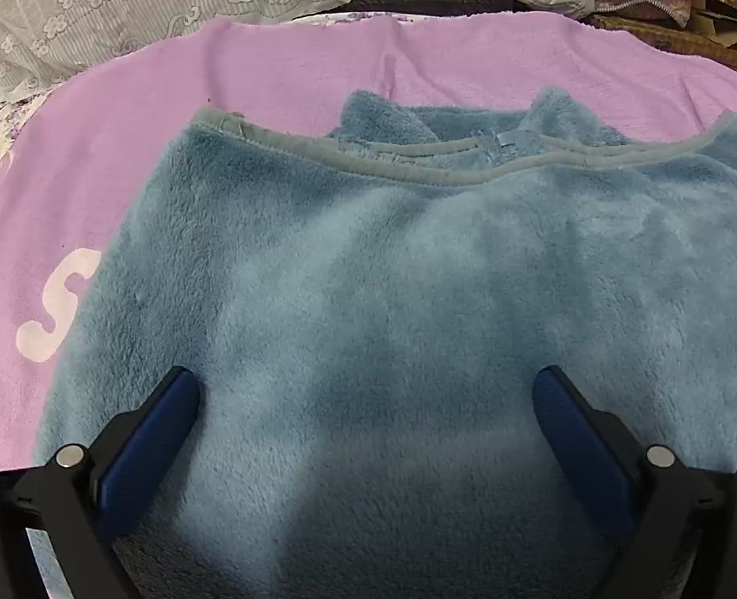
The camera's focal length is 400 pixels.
whether the spot at <73, 63> is farther from the viewer than the spot at <321, 178>
(Y/N) Y.
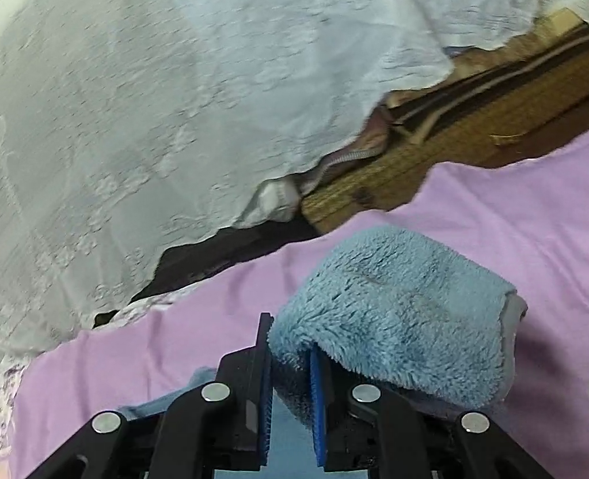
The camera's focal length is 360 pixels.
whether the spot at <180, 158> is farther from the viewer than the spot at <459, 8>
(Y/N) Y.
